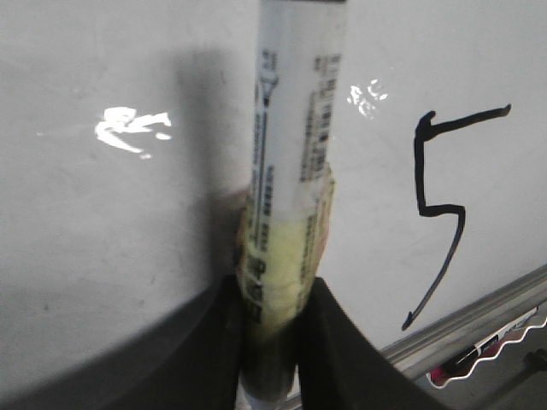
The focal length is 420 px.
Could you figure out which of the spot at pixel column 367, row 272 and the spot at pixel column 197, row 290 is farther away?
(1) the spot at pixel column 367, row 272 (2) the spot at pixel column 197, row 290
Answer: 1
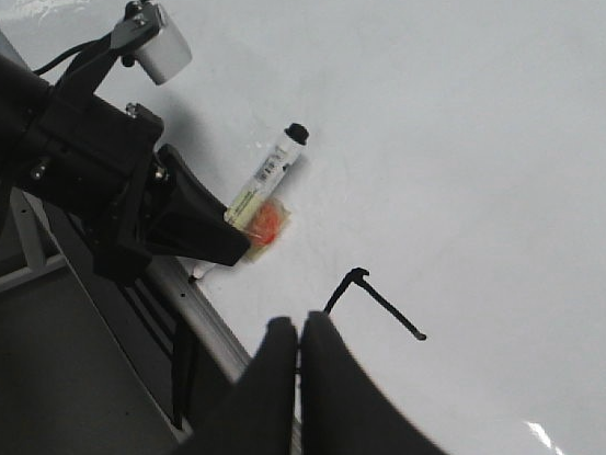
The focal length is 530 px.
Could you figure out which of the spot at pixel column 456, row 329 and the spot at pixel column 186, row 132 is farther away?
(1) the spot at pixel column 186, row 132 (2) the spot at pixel column 456, row 329
Answer: 1
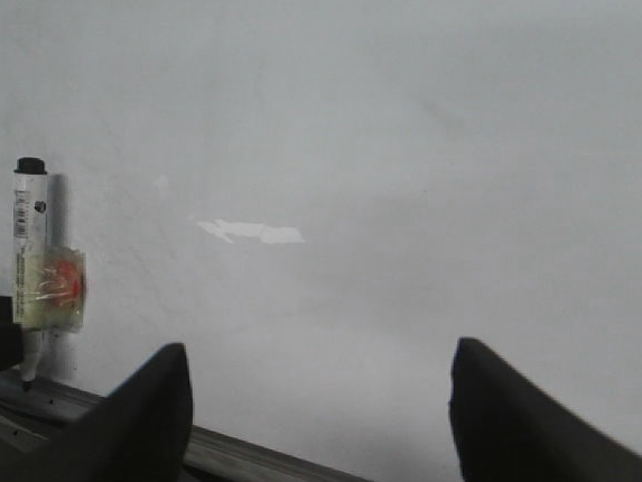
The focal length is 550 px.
Could you figure out which of the spot at pixel column 409, row 416 and the spot at pixel column 584, row 321 is farther away?
(1) the spot at pixel column 409, row 416 (2) the spot at pixel column 584, row 321
Answer: 1
